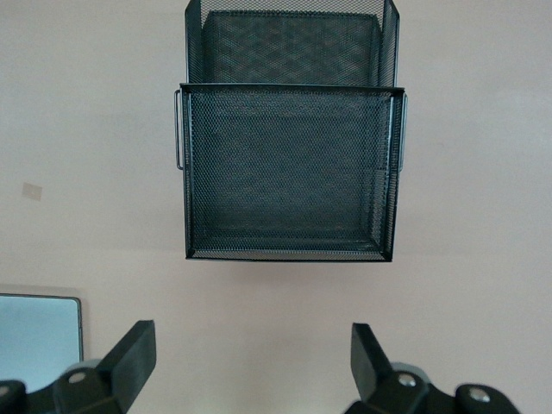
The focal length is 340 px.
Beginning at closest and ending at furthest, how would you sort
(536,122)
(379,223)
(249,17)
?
1. (379,223)
2. (249,17)
3. (536,122)

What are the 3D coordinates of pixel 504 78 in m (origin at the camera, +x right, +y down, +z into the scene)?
(0.351, -0.202, 0.512)

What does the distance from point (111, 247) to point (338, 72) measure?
1.501ft

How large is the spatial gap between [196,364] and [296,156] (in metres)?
0.400

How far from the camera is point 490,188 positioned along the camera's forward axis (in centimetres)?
54.0

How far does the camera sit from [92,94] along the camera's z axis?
50.8cm

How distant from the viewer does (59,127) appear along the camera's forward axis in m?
0.515

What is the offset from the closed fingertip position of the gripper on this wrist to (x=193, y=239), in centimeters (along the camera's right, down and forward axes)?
(-9.4, -2.1, 25.0)

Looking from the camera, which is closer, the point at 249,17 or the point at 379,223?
the point at 379,223

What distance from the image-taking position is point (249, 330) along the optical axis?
0.574 m

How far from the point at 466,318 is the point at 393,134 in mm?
385

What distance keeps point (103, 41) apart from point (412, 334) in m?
0.688

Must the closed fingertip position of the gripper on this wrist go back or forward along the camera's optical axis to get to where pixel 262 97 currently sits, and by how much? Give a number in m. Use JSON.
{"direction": "forward", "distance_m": 0.221}

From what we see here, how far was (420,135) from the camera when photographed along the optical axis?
52.5 cm

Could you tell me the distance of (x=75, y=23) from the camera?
49.1 cm

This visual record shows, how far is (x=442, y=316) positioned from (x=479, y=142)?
299mm

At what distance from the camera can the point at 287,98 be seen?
1.272ft

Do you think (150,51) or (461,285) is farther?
(461,285)

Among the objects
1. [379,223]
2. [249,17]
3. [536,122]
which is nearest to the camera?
[379,223]

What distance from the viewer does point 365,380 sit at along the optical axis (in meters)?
0.124

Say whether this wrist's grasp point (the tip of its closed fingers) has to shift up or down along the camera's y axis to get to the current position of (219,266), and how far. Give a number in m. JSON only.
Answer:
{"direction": "down", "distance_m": 0.036}

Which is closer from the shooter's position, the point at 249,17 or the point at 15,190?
the point at 249,17

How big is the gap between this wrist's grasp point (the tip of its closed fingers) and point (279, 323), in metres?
0.432

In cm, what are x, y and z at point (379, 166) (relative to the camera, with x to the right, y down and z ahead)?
(13.5, -5.7, 44.6)

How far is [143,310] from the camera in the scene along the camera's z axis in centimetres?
56.7

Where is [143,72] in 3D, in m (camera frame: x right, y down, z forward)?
(-0.204, -0.207, 0.504)

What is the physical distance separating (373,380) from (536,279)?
61.1cm
